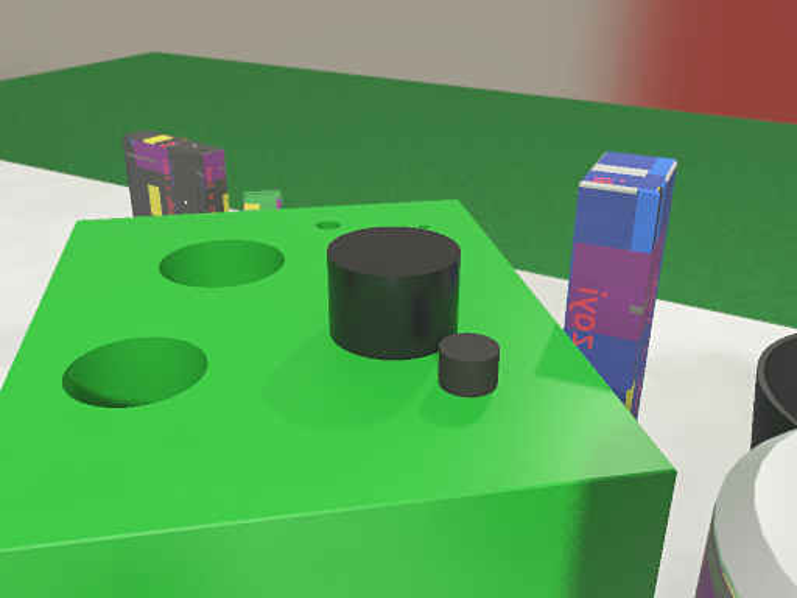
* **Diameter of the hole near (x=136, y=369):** 4 cm
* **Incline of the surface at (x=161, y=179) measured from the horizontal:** 90°
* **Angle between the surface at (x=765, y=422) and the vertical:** 6°
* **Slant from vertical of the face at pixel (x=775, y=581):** 45°
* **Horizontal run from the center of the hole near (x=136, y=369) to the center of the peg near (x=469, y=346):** 9 cm
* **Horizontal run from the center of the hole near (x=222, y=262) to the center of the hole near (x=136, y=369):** 7 cm
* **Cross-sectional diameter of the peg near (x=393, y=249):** 4 cm
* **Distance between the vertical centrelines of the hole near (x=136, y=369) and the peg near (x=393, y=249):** 7 cm
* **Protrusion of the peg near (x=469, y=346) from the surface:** 1 cm
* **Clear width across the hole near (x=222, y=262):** 4 cm
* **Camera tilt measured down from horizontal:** 25°
